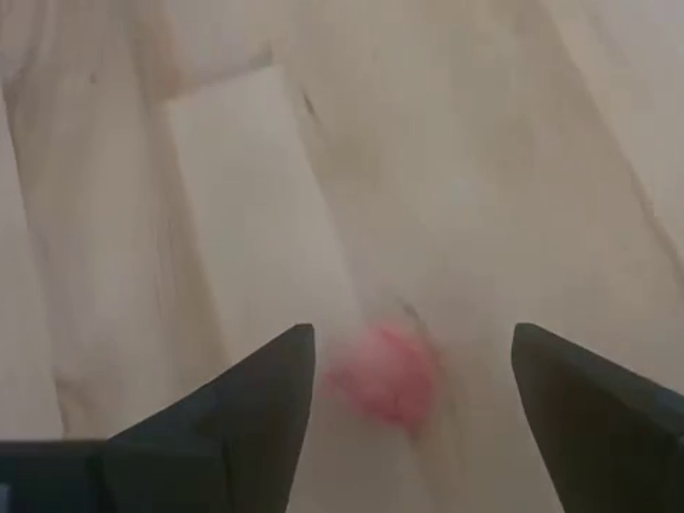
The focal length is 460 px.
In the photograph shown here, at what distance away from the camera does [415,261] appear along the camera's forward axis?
13.7 cm

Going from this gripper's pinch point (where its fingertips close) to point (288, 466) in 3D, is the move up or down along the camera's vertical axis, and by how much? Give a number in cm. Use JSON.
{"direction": "down", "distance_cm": 2.0}

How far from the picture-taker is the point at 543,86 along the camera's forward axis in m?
0.145

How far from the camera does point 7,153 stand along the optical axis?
6.37 inches

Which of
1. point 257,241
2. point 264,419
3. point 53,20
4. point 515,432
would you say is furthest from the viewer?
point 53,20

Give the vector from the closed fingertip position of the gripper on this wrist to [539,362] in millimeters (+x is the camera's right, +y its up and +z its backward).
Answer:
(20, -2, 19)

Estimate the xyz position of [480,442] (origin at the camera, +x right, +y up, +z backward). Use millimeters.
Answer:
(38, -51, -123)

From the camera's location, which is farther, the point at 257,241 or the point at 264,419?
the point at 257,241

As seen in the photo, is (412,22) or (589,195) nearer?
(589,195)

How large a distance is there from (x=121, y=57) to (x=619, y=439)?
0.599ft

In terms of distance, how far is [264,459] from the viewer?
0.237 ft

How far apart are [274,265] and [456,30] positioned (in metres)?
0.100

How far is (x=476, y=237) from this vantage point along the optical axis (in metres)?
0.136

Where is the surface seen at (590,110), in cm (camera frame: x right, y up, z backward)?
(7.9, 4.7, -14.1)

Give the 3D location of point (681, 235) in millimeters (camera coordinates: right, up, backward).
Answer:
(101, 6, -129)

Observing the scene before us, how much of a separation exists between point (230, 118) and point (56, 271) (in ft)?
0.237

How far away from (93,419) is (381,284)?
0.091 meters

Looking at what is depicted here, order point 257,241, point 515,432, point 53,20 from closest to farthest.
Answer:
point 515,432 → point 257,241 → point 53,20

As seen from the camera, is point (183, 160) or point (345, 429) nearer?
point (345, 429)

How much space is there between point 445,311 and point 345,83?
0.268ft

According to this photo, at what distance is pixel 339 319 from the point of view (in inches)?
5.32

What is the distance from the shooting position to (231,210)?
0.147 m

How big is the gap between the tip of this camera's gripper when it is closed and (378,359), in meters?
0.027

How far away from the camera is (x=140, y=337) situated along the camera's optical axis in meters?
0.141

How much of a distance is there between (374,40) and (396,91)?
21 millimetres

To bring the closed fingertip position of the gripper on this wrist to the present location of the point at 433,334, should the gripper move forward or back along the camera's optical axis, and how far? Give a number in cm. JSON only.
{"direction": "forward", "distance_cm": 2.3}

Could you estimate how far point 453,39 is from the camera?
0.153 meters
